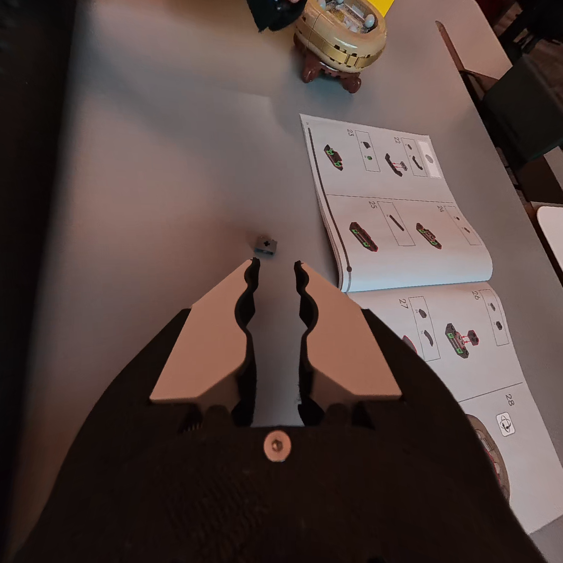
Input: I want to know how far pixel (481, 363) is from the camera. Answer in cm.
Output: Around 21.2 centimetres.
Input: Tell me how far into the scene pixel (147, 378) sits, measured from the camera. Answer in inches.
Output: 2.7 inches or so.
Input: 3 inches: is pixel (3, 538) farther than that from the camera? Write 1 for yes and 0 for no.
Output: 1
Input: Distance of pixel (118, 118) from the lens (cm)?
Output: Around 18.7 centimetres.
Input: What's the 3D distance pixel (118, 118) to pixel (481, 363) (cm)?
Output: Just about 37.0 centimetres.
